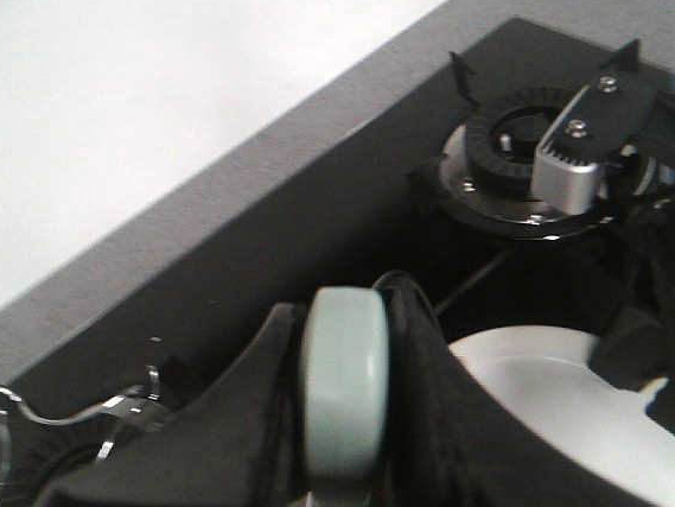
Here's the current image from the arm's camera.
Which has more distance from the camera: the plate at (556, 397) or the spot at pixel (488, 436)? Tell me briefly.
The more distant is the plate at (556, 397).

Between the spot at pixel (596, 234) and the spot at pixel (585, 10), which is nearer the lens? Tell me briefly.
The spot at pixel (596, 234) is closer.

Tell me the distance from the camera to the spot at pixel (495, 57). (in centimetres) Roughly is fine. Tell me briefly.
59 cm, roughly.

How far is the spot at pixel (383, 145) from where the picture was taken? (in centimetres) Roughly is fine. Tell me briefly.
Estimated at 56 cm.

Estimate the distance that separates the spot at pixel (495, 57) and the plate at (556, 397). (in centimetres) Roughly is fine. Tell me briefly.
Roughly 40 cm in a straight line.

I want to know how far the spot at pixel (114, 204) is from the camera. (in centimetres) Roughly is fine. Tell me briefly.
Depth: 60 cm.

